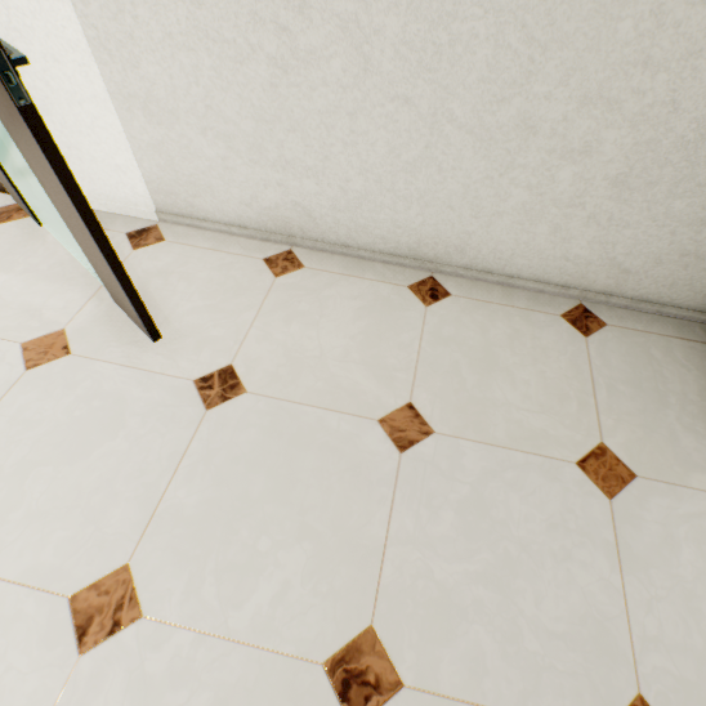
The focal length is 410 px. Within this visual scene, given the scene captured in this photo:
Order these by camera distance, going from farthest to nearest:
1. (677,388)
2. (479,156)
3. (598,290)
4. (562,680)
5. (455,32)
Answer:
(598,290)
(677,388)
(479,156)
(455,32)
(562,680)

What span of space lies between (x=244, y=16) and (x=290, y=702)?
83.0 inches

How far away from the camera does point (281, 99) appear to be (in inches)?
62.9

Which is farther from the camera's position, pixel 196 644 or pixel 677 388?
pixel 677 388

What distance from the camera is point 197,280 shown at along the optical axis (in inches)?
79.4

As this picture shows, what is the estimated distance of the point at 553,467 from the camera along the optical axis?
1497mm

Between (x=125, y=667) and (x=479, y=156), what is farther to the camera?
(x=479, y=156)

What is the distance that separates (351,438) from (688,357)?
5.20 feet

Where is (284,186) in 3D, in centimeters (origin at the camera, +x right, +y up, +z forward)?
(-32, 78, 191)

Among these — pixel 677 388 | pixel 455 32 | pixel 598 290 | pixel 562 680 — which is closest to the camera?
pixel 562 680

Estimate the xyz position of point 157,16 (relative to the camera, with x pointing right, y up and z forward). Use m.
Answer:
(-0.70, 1.22, 1.47)

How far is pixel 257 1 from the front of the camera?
4.46ft

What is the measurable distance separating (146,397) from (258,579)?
803 mm

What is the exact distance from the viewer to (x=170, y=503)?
1415 millimetres

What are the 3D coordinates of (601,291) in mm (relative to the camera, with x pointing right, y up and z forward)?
(1221, 303, 1947)

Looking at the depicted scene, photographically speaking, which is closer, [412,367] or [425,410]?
[425,410]

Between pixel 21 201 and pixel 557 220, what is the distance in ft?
8.50

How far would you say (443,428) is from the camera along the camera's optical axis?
1582mm

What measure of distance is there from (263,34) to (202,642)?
1943 millimetres

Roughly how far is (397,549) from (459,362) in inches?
31.1

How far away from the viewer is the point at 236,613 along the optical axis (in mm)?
1237

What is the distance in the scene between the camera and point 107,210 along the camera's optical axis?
2.30 m

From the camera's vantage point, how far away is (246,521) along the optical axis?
1383 mm
